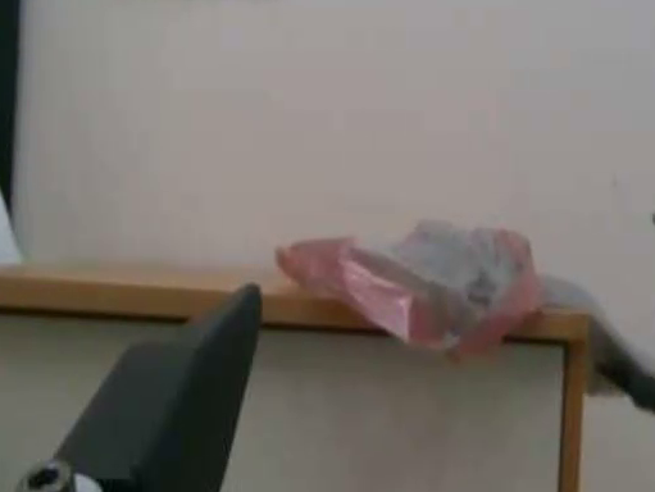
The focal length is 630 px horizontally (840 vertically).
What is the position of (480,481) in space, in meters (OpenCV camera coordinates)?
(0.096, 0.110, 0.375)

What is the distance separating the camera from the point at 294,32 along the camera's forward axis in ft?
2.311

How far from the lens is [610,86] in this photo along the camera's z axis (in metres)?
0.707

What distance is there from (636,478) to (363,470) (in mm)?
490

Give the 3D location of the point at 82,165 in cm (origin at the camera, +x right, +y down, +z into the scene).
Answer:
(-25.1, -6.1, 70.0)

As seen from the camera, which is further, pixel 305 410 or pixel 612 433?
pixel 612 433

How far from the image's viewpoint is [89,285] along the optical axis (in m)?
0.359

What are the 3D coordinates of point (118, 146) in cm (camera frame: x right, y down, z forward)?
(-21.5, -7.6, 70.1)

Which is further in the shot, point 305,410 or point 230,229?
point 230,229

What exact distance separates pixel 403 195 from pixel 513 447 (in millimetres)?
356

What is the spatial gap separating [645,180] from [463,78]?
0.235 m

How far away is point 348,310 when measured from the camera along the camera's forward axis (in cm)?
35.8

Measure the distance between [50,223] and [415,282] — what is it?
499 millimetres

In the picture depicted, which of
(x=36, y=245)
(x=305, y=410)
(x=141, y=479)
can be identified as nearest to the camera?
(x=141, y=479)

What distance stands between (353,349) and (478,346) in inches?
3.13

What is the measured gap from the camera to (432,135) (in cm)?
70.4

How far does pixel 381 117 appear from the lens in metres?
0.704

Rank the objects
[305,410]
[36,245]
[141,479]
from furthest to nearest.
[36,245] > [305,410] > [141,479]

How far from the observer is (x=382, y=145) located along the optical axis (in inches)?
27.70

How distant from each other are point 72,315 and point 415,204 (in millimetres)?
417

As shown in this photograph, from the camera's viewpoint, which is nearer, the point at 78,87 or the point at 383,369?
the point at 383,369

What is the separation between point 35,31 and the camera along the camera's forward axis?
701mm

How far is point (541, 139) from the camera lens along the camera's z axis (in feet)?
2.314
